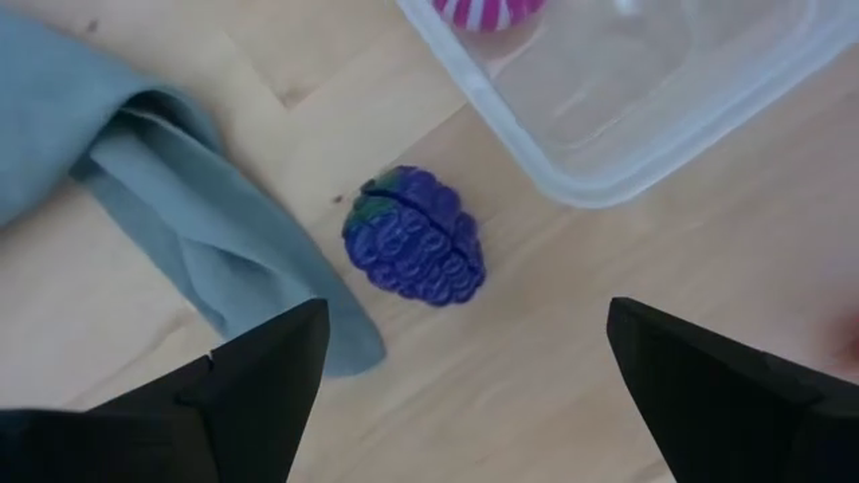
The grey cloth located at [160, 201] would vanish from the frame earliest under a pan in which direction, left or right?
right
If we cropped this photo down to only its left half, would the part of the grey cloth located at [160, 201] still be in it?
yes
